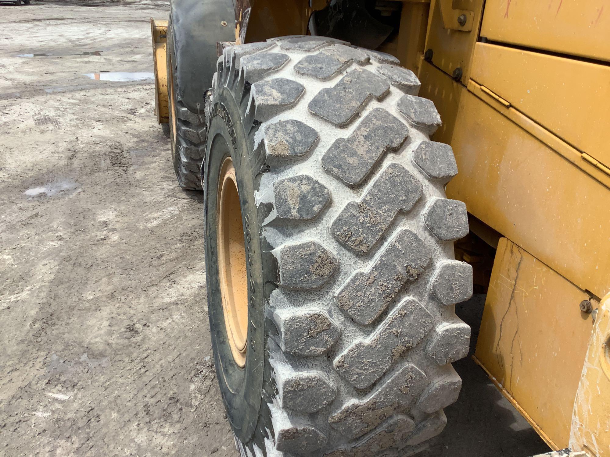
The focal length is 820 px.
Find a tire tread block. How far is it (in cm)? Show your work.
Position in the image: (385, 344)
Edge pixels: (344, 377), (425, 309)
Apparent size = sqrt((425 - 344)**2 + (377 - 309)**2) = 106 px
Physical size ~ 30.0 cm
Depth = focal length * physical size / apparent size = 820 * 30.0 / 106 = 232.1 cm
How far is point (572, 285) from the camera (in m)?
2.246
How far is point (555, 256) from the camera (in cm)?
228.9
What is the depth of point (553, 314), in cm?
232.1
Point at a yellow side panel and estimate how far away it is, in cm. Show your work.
Position in the image: (533, 338)
Edge pixels: (508, 240), (557, 446)
Apparent size = sqrt((557 - 508)**2 + (446 - 240)**2) = 212 px
Physical size ~ 62.2 cm
Depth = focal length * physical size / apparent size = 820 * 62.2 / 212 = 240.6 cm
